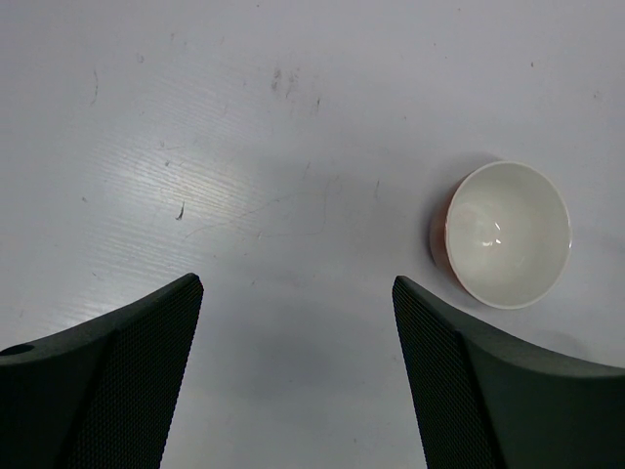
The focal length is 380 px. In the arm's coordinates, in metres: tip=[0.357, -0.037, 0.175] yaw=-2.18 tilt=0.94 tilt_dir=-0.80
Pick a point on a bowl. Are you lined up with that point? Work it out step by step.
Bowl: at (500, 230)
Going straight down, the gripper lands at: (253, 265)
Offset right in the picture ≈ 0.226 m
Offset up in the picture ≈ 0.034 m
Picture right, in the arm's axes = (cos(yaw), sin(yaw)) = (cos(-2.18), sin(-2.18)) = (-0.572, -0.820)
Picture up, in the arm's axes = (-sin(yaw), cos(yaw)) = (0.820, -0.572)
Move = offset right × picture right + offset up × picture up = 0.226 × (-0.572, -0.820) + 0.034 × (0.820, -0.572) = (-0.101, -0.205) m
Target = tip + move = (0.357, -0.037) + (-0.101, -0.205) = (0.256, -0.242) m
Length of the move = √((-0.101)² + (-0.205)²) = 0.229 m
Lined up (within 0.02 m)? 0.229 ≥ 0.02, so no
